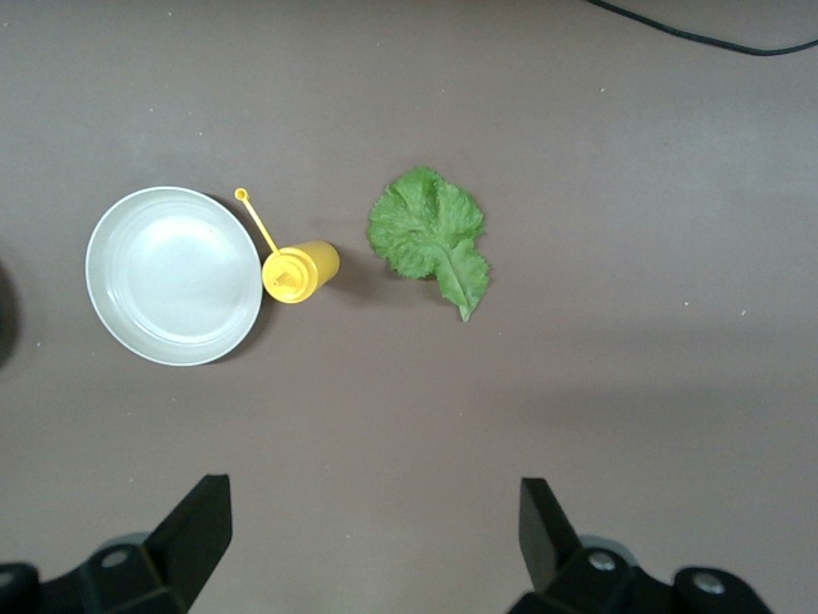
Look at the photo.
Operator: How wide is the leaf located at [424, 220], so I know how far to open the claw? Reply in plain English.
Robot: Measured across, the leaf located at [424, 220] comes to 5.5 inches.
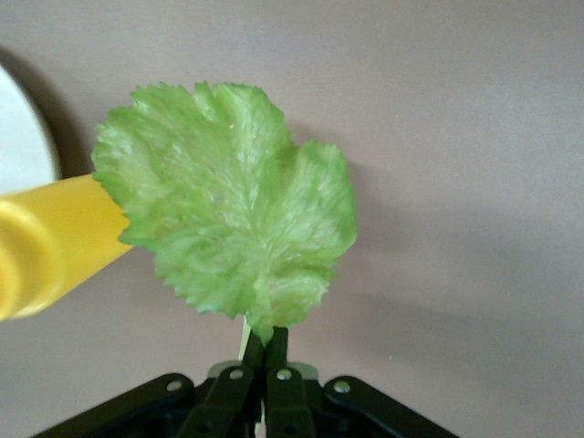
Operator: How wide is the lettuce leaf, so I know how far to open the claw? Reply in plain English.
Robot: Measured across, the lettuce leaf comes to 4.0 inches.
